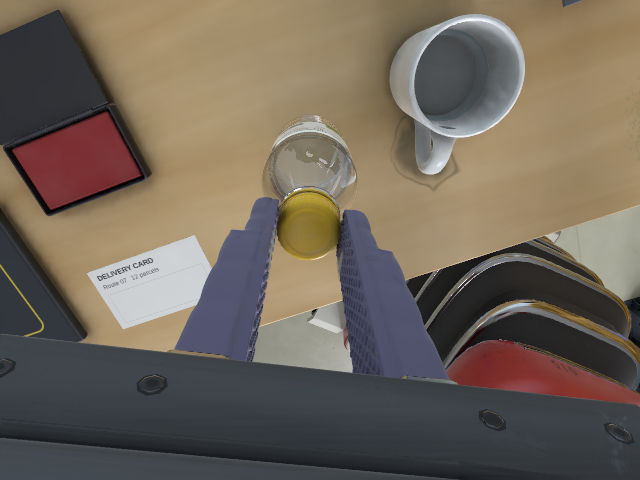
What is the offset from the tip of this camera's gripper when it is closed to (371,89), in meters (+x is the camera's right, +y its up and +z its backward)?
(0.053, 0.130, -0.173)

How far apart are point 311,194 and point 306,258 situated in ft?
0.102

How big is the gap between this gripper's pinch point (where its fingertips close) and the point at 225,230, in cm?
24.1

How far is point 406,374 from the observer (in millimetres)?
97

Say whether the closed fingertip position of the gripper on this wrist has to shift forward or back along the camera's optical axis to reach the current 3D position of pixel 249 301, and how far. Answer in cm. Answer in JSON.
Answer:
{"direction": "back", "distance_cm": 9.2}

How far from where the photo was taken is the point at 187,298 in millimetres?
461

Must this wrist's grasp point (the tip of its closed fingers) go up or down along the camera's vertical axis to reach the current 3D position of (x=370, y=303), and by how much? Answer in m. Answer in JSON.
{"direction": "down", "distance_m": 0.026}

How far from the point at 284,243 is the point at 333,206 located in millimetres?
30

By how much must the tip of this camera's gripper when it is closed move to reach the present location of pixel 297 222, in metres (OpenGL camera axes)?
(-0.005, 0.001, 0.012)

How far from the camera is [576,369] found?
553 mm

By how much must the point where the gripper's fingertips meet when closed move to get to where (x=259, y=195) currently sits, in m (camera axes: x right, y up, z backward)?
(-0.055, 0.038, -0.209)

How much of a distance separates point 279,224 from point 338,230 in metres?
0.028

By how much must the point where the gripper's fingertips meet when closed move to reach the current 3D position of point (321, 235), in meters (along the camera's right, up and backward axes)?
(0.006, -0.005, 0.009)

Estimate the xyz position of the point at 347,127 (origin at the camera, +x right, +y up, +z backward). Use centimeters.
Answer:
(2.6, 10.6, -39.3)

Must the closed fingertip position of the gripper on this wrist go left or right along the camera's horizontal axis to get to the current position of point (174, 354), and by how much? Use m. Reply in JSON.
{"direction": "left", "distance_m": 0.021}

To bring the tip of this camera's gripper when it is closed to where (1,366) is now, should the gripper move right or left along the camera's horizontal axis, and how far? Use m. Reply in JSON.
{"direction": "left", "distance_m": 0.045}

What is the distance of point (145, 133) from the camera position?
1.287 ft

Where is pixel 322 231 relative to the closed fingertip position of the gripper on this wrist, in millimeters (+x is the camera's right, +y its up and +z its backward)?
(7, -3, 10)

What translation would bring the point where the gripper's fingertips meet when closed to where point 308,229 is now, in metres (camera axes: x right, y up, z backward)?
(0.000, -0.002, 0.011)

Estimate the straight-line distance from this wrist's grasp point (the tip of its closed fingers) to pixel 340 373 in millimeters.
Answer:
134
